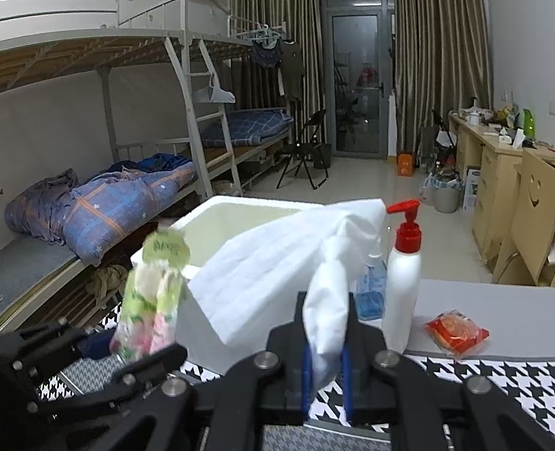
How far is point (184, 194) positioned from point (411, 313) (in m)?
1.841

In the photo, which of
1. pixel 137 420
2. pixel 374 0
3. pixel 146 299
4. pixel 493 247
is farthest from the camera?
pixel 374 0

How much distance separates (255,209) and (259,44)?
276.8 cm

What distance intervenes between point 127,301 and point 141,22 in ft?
10.350

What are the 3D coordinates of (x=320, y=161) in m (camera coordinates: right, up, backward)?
(0.481, 0.740, -3.386)

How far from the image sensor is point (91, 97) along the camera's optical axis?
2011 millimetres

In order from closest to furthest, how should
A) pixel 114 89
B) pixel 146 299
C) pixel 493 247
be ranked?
pixel 146 299, pixel 493 247, pixel 114 89

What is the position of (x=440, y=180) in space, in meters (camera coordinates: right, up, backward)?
(1.309, 0.372, -2.174)

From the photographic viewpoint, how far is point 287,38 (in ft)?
10.681

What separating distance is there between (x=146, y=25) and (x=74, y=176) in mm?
1706

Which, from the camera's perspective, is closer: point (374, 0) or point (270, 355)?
point (270, 355)

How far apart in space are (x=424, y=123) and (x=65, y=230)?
3555 mm

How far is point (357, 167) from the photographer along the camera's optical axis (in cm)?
344.9

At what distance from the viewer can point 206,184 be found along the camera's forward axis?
188.0cm

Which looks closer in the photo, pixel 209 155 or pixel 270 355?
pixel 270 355

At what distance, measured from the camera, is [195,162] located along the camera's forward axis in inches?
79.31

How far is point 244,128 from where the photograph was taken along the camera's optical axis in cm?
324.9

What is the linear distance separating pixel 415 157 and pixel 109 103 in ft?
10.856

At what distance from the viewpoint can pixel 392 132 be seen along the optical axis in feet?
11.321

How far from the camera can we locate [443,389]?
2.42 inches

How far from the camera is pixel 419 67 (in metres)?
2.874

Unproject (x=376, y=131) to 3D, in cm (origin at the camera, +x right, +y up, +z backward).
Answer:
(125.0, 122.2, -359.3)

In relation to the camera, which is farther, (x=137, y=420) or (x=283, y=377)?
(x=283, y=377)
